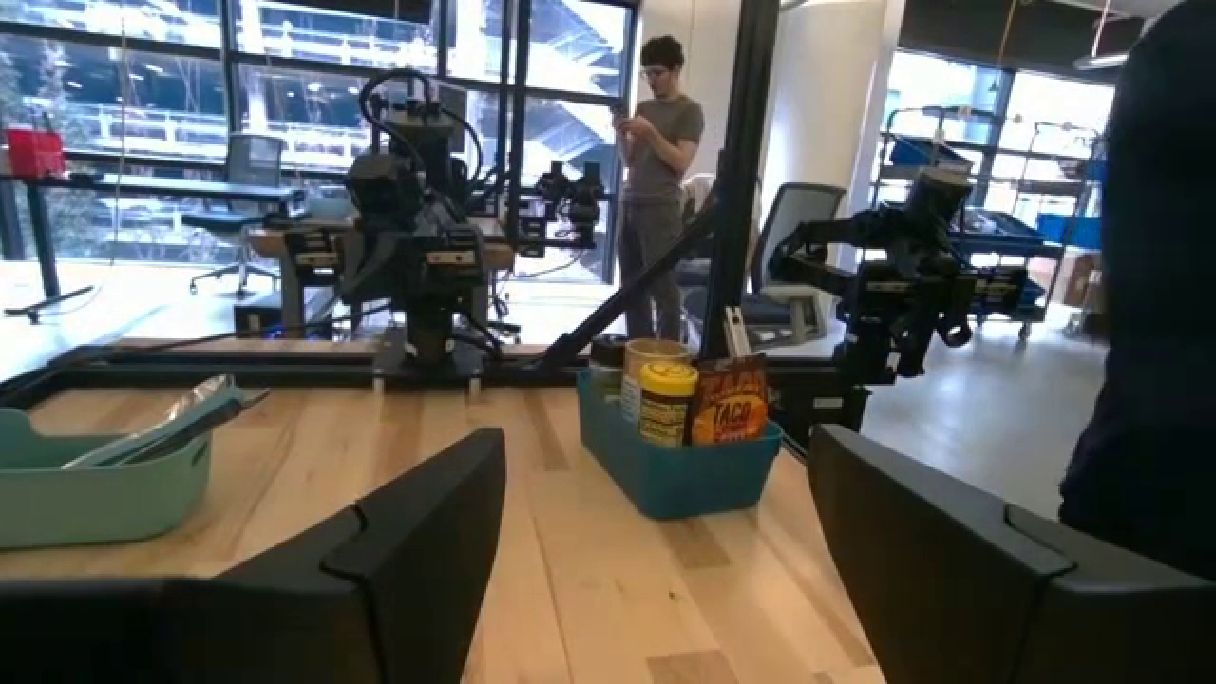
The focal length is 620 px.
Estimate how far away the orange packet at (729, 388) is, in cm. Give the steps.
Real span ≈ 6.5 cm
Opposite edges: (729, 358), (729, 439)
Apparent span = 439 - 358 = 81 px
Distance from the camera = focal length · real span / apparent span = 620 · 6.5 / 81 = 49.8 cm
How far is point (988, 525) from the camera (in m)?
0.07
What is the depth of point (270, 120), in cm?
412.9
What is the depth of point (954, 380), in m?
3.66
